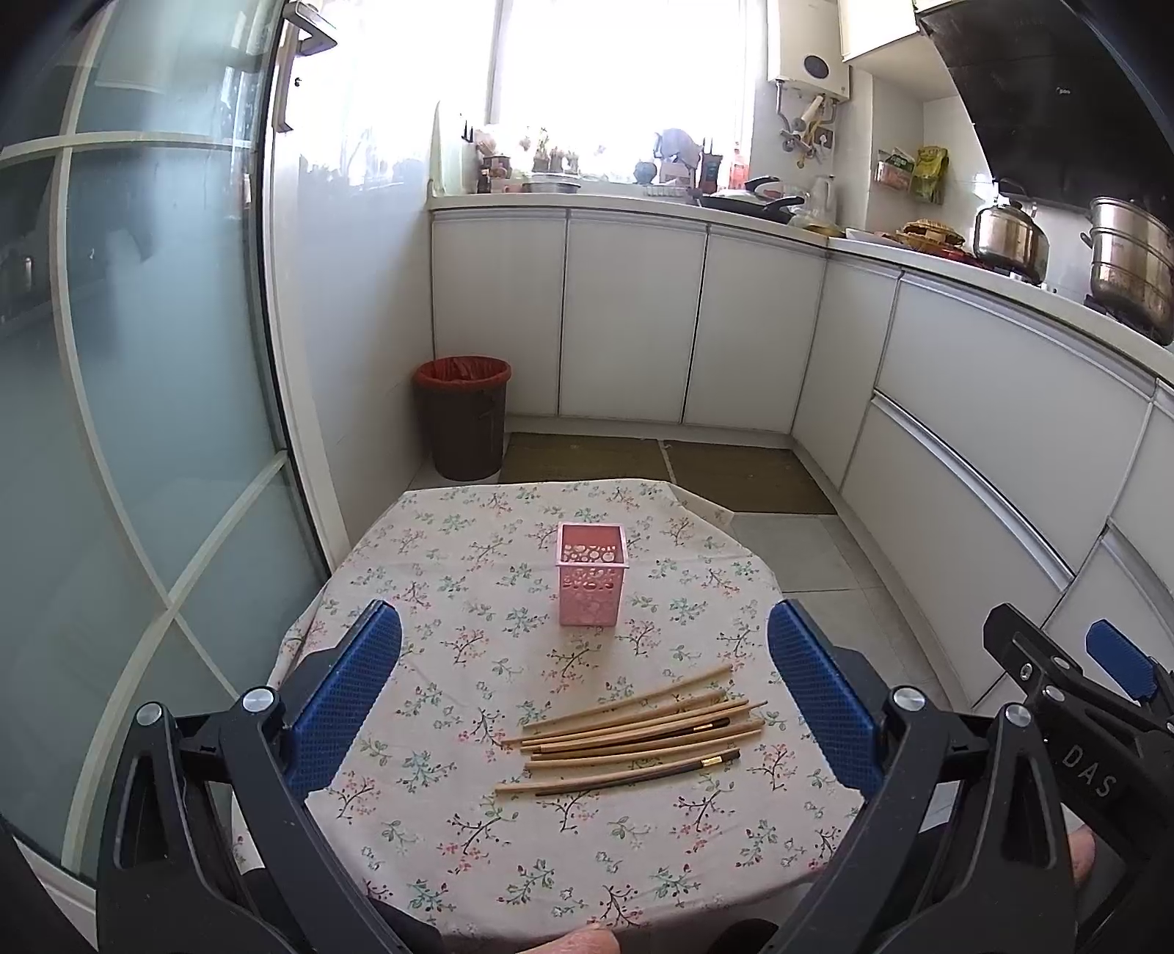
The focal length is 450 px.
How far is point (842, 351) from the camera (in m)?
1.120
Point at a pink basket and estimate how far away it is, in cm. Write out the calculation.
Position in the image: (593, 594)
Edge pixels: (590, 625), (592, 524)
Size in the image = sqrt((592 - 590)^2 + (625 - 524)^2) = 101 px
Physical size ≈ 11.9 cm
Distance from the camera = focal length * physical size / size in the image = 450 * 11.9 / 101 = 53.0 cm
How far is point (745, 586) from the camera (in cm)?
58.3
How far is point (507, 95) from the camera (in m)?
1.367
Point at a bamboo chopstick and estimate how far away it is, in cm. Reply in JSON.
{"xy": [682, 766], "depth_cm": 36.0}
